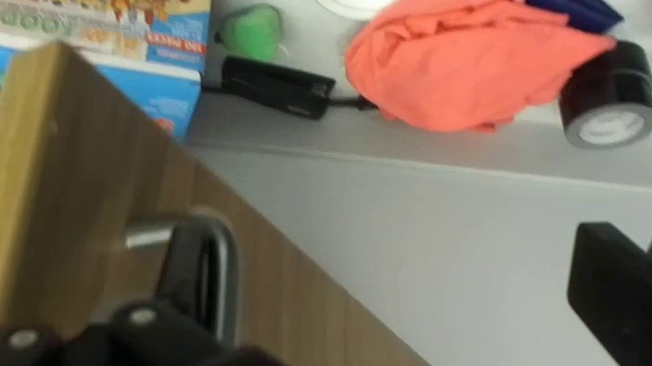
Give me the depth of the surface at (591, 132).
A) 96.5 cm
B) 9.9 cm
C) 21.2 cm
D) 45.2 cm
A)
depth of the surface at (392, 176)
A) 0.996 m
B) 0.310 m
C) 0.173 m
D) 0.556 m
A)
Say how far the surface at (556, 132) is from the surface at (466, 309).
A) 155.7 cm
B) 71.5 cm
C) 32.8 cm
C)
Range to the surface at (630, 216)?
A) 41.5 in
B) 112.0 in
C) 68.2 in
A)
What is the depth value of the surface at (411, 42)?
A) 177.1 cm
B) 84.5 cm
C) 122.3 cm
B)
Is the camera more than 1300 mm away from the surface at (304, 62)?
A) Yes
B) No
B)
